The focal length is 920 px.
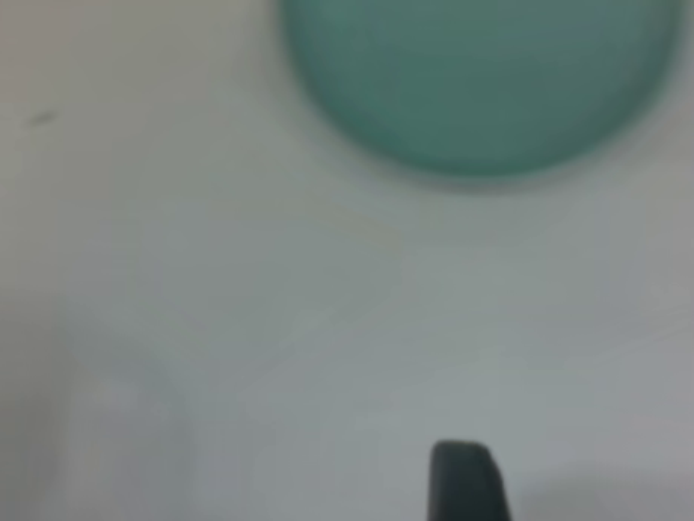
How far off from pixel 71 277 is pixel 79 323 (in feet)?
0.084

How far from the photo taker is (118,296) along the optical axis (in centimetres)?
46.8

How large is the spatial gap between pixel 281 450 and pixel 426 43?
218 mm

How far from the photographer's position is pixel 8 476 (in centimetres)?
45.4

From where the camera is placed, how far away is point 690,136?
0.450 metres

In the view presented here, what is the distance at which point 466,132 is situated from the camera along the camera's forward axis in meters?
0.460

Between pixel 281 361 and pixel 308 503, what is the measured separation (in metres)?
0.069

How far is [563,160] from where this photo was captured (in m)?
0.449

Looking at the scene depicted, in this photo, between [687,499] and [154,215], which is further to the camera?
[154,215]

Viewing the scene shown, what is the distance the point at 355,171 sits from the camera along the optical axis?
0.468 metres

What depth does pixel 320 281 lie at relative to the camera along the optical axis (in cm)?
45.6

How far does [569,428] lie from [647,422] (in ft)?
0.111

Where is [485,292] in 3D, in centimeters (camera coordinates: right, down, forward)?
(6.6, 1.5, 44.4)

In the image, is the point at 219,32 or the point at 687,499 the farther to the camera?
the point at 219,32

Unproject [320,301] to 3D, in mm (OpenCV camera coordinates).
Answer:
(-13, 20, 454)

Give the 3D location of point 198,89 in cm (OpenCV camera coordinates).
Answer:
(-8.0, -9.2, 49.1)

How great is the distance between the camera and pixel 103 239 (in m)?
0.477

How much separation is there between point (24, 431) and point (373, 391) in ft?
0.585

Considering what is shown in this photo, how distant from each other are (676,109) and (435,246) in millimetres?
132

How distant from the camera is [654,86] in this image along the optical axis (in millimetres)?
450
